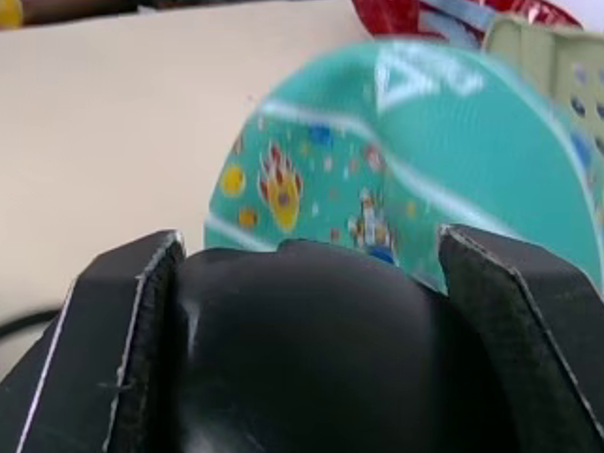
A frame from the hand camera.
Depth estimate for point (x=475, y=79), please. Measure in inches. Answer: about 11.0 inches
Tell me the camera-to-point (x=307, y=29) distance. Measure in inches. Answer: about 31.9 inches
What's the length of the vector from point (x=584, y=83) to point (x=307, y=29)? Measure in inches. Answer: about 14.8 inches
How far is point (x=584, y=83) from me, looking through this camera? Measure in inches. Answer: about 19.9 inches
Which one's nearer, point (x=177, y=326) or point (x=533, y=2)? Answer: point (x=177, y=326)
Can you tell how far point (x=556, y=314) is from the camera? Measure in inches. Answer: about 2.7 inches
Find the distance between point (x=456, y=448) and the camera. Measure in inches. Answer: about 2.8 inches
